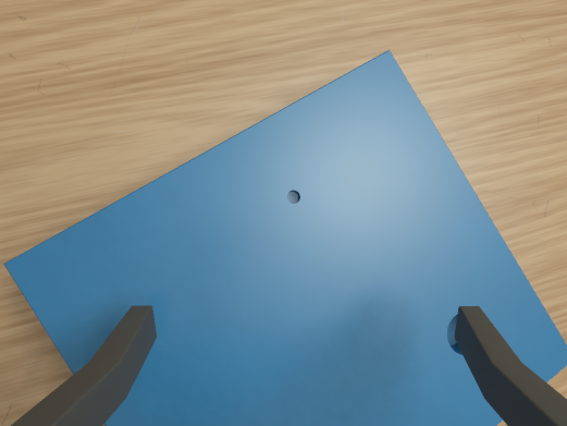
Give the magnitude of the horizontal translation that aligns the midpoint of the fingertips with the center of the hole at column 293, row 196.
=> 48 mm
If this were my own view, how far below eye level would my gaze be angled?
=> 81°
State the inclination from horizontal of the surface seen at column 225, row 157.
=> 0°
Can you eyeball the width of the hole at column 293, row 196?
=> 6 mm
